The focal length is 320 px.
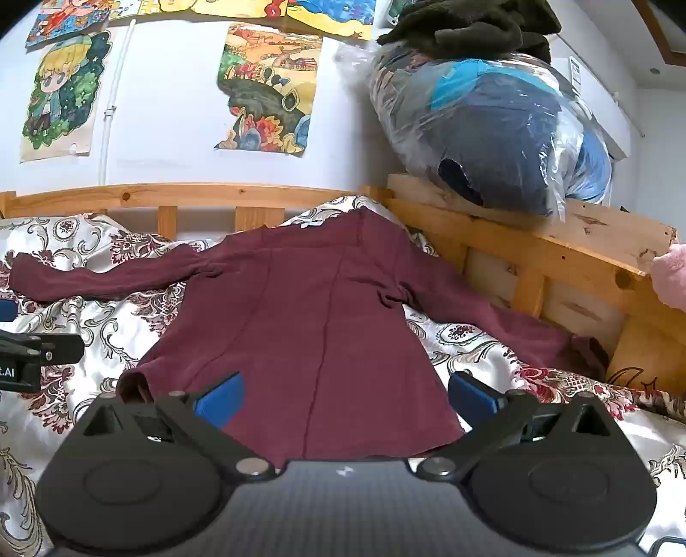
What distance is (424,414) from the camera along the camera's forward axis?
0.277 metres

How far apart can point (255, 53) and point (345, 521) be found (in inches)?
35.90

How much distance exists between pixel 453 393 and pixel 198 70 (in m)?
0.872

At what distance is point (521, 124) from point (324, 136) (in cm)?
56.2

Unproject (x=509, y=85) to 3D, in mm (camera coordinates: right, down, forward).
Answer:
(262, -342, 377)

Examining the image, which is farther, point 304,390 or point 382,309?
point 382,309

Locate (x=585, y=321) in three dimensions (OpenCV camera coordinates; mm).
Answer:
(341, 34, 362)

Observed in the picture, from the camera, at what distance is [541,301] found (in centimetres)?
41.7

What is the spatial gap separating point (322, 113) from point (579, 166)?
650 mm

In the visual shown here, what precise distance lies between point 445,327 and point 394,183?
1.672 feet

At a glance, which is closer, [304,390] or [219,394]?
[219,394]

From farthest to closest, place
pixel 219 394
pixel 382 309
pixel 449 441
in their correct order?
pixel 382 309, pixel 449 441, pixel 219 394

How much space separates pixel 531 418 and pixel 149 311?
0.515 metres

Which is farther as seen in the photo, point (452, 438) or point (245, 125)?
point (245, 125)

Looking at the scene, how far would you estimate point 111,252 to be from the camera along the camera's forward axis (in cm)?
52.7

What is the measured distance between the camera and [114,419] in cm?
6.4

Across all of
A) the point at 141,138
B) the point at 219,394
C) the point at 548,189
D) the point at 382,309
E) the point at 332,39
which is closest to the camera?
the point at 219,394

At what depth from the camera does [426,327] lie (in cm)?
45.8

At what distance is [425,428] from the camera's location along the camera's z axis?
264 mm

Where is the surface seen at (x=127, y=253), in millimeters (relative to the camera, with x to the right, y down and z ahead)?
(-467, -95, 553)

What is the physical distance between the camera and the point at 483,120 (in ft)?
1.280

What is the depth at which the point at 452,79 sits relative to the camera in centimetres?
45.9

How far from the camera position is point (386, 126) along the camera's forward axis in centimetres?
64.4
